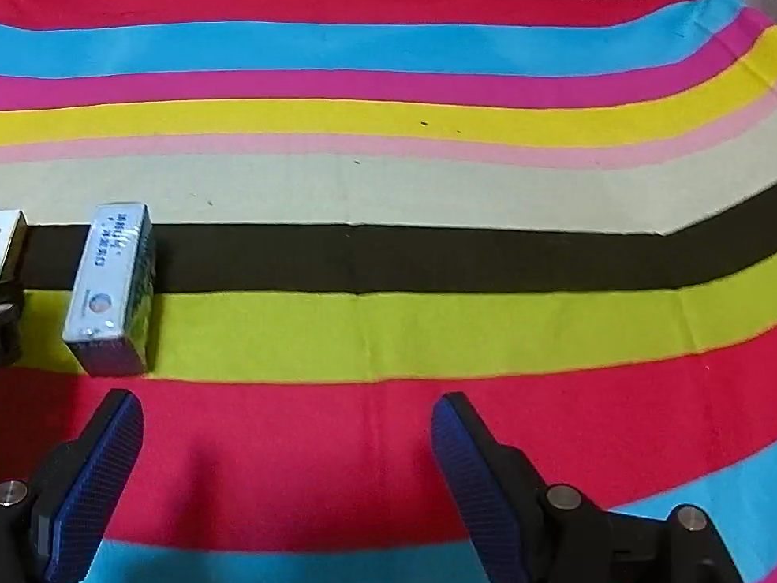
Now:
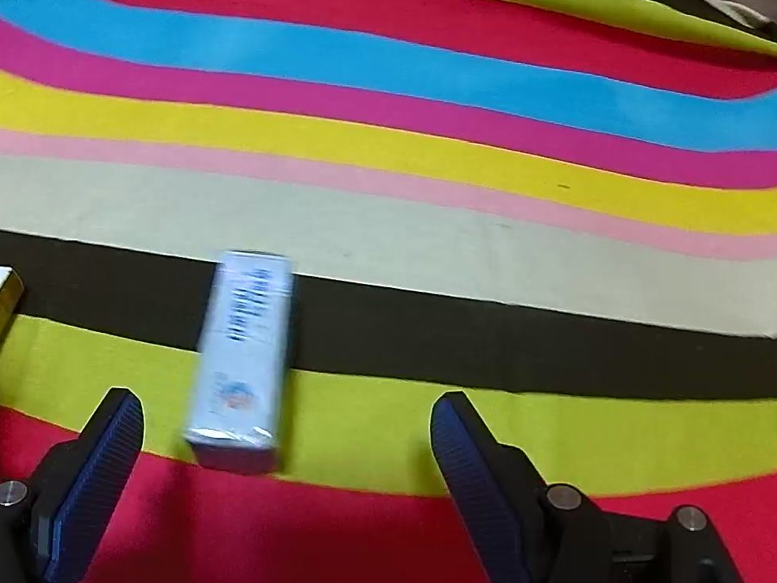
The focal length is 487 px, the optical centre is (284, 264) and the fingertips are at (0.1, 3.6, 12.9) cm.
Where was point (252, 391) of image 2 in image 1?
[109, 299]
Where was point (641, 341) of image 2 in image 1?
[504, 244]
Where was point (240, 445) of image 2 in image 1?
[99, 337]
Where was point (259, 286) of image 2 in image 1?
[119, 226]
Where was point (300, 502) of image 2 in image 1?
[165, 395]
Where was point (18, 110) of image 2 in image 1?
out of view
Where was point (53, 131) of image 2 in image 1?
out of view
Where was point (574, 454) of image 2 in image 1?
[423, 343]
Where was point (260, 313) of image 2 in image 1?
[119, 244]
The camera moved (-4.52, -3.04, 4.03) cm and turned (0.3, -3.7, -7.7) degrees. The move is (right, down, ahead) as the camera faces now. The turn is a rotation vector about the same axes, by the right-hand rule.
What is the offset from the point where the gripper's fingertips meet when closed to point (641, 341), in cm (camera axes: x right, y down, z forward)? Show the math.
Same point in image 1: (504, 244)
Lens distortion: too large to triangulate
Estimated depth ≈ 18.5 cm
Right of the camera ≈ 17.1 cm
Down from the camera ≈ 3.7 cm
From the fingertips = (right, down, depth) − fingertips = (17.1, 3.7, 18.5) − (0.1, 3.6, 12.9) = (17.0, 0.1, 5.6) cm
Would closing now pinch that exact spot? no
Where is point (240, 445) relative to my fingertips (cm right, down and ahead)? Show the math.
Same point in image 1: (99, 337)
Lens distortion: small
Corrected for the turn = (99, 337) rotated by (-0.3, 3.7, 7.7) degrees = (126, 315)
Disparity in y = 315 − 445 = -130 px
Pixels from centre = 315 − 264 = 51 px
Depth = (focal length × move down − pixels from centre × move ahead) / disparity = (487 × (-3.04) − 51 × 4.03) / (-130) = (-1480.48 − 205.53) / (-130) = -1686.01 / (-130) = 13.0 cm
Right of the camera ≈ -1.2 cm
Down from the camera ≈ 5.1 cm
From the fingertips = (right, down, depth) − fingertips = (-1.2, 5.1, 13.0) − (0.1, 3.6, 12.9) = (-1.3, 1.5, 0.1) cm
Would closing now pinch that exact spot? maybe
